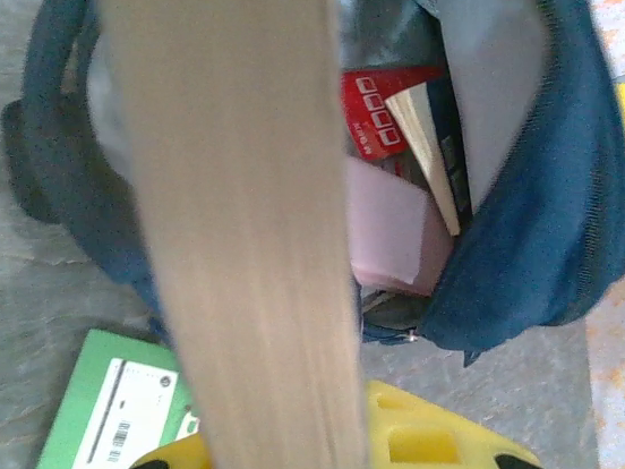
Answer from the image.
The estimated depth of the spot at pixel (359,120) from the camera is 33.7 centimeters.
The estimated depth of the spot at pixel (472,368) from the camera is 49.4 centimeters.
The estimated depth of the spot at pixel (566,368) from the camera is 63.1 centimeters.
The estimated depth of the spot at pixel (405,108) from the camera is 33.0 centimeters.
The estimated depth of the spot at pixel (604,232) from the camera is 17.4 centimeters.
